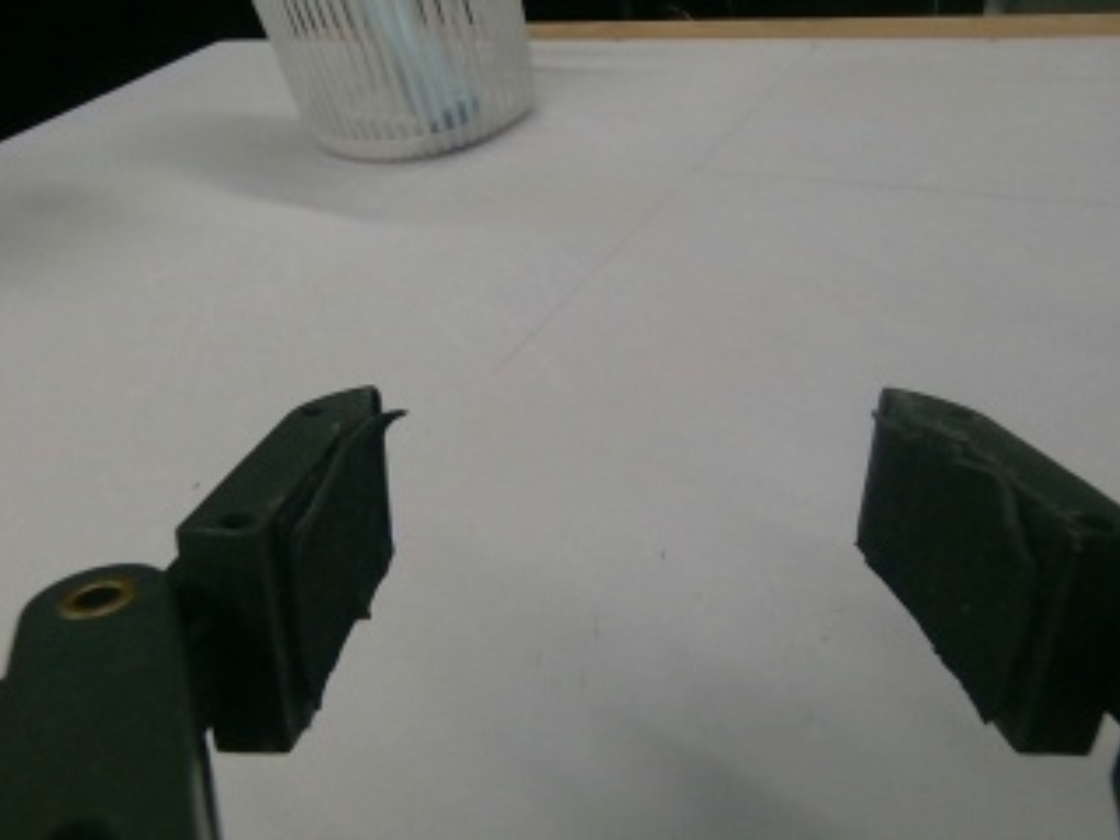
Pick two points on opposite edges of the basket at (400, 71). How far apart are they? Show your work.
Actual span ~ 11.7 cm
Opposite edges: (285, 80), (533, 80)
Span in pixels = 533 - 285 = 248 px
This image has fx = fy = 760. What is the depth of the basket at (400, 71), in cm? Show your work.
Depth = focal length * actual span / span in pixels = 760 * 11.7 / 248 = 35.9 cm
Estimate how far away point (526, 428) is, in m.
0.203
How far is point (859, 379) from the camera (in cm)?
19.4
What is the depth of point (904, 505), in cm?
8.9
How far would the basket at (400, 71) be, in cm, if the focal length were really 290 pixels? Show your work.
Depth = focal length * actual span / span in pixels = 290 * 11.7 / 248 = 13.7 cm
